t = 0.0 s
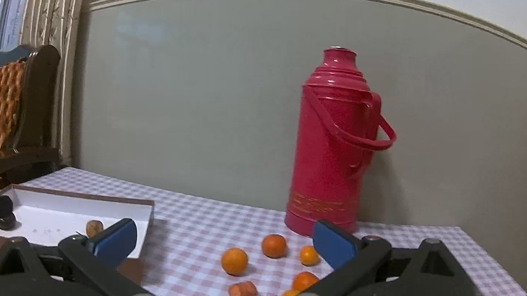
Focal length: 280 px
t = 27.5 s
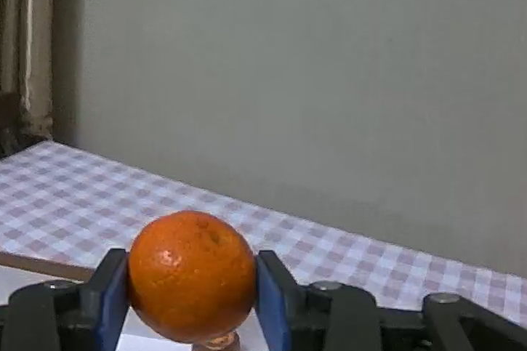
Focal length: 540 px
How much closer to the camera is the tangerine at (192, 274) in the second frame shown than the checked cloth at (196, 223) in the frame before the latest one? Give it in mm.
424 mm
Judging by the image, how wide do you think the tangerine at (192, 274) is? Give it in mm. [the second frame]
30 mm
